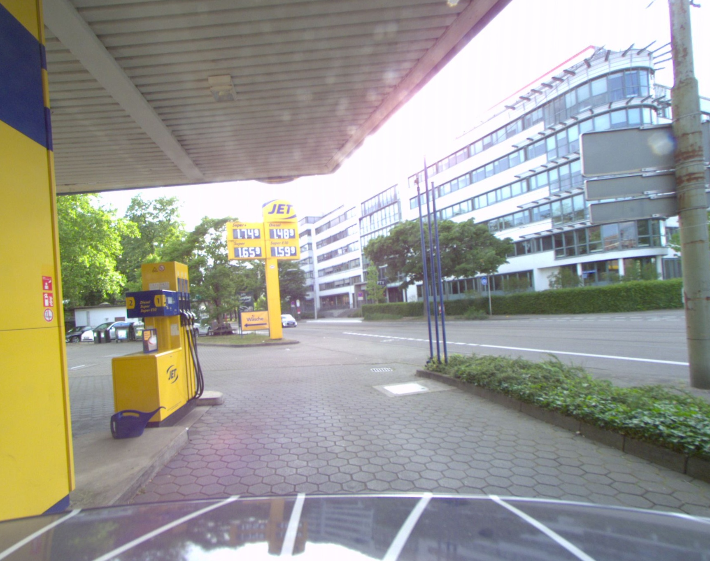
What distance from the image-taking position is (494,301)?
1355 inches

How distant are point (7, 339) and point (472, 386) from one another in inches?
250

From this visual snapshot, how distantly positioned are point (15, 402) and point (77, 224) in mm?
41307

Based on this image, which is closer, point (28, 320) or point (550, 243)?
point (28, 320)

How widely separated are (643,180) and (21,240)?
28.1ft

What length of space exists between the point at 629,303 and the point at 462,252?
11.2 meters

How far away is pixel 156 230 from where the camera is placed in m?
53.9

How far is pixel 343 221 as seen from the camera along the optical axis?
7318 centimetres

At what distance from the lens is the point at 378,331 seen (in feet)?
83.1

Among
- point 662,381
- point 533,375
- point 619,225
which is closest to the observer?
point 533,375

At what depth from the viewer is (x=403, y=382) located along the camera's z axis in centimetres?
860

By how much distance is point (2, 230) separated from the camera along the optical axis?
2082 mm

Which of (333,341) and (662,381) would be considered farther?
(333,341)

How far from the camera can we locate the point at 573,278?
3429 cm

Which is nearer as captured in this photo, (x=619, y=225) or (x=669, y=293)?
(x=619, y=225)

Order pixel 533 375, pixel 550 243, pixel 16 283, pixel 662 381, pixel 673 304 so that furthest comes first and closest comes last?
pixel 550 243 > pixel 673 304 > pixel 662 381 > pixel 533 375 > pixel 16 283

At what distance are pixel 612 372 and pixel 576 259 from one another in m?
31.0

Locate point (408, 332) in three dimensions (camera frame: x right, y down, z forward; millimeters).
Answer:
(3098, 3254, 23738)

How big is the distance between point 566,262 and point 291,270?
39820 millimetres

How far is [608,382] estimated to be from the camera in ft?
27.1

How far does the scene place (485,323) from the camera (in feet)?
88.4

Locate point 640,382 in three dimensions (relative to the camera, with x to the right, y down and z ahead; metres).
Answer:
(5.47, 2.04, 8.10)

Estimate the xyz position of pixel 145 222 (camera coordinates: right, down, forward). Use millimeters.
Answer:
(-32014, -8802, 53577)
